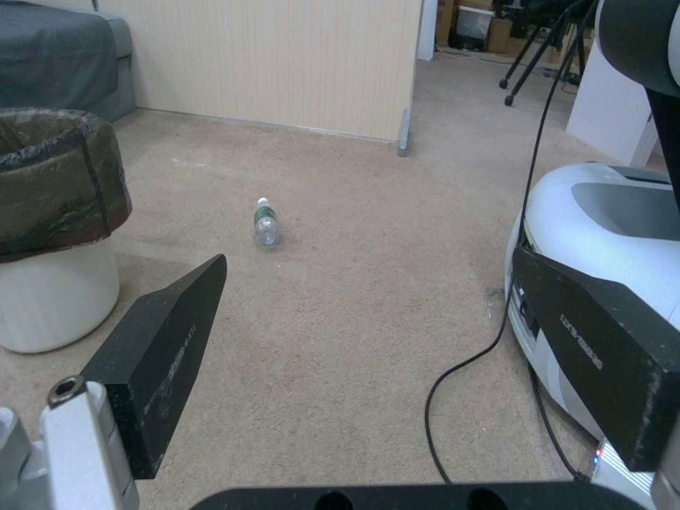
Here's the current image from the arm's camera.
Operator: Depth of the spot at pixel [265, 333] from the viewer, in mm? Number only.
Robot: 638
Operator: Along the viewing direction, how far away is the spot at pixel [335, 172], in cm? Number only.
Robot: 116.3
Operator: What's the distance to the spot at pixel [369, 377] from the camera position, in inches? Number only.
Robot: 22.8
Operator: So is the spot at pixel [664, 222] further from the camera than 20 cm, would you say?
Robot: yes
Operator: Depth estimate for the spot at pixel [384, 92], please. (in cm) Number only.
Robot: 139.1
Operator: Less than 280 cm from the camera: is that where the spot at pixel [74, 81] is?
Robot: yes
